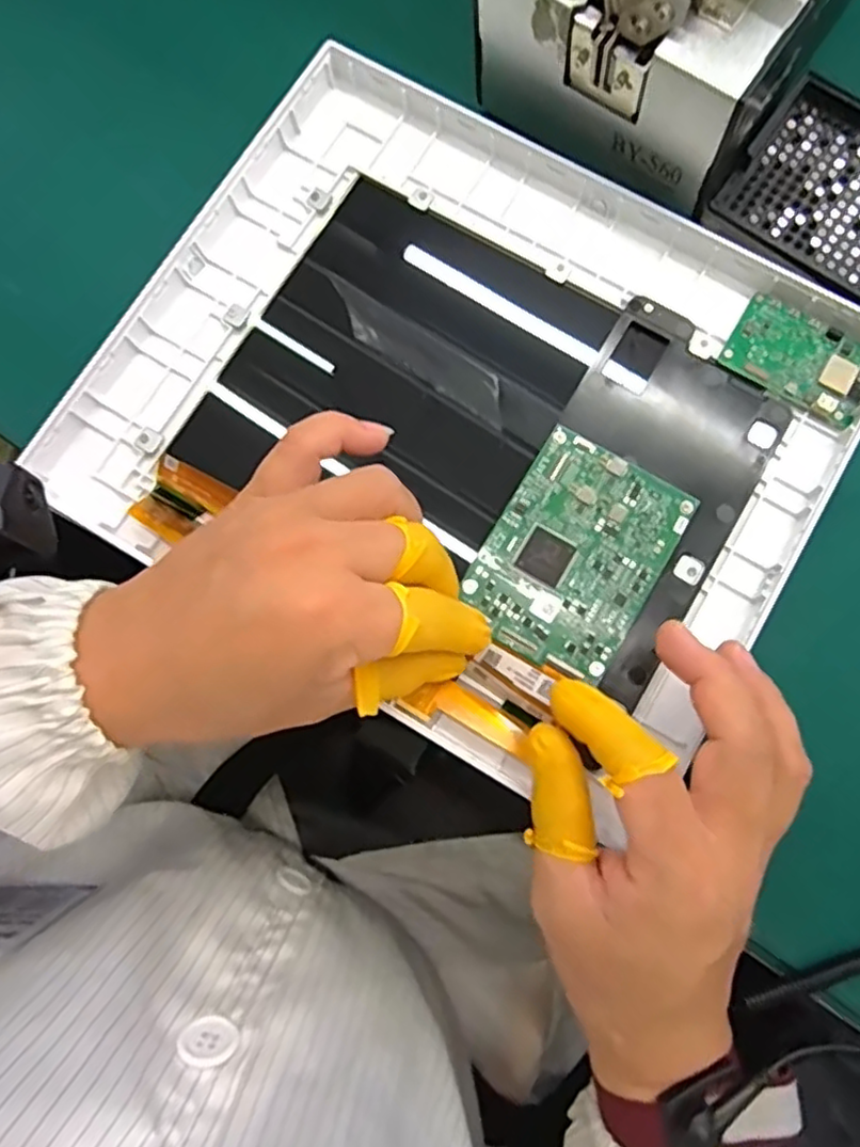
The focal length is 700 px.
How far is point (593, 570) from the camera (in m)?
0.289
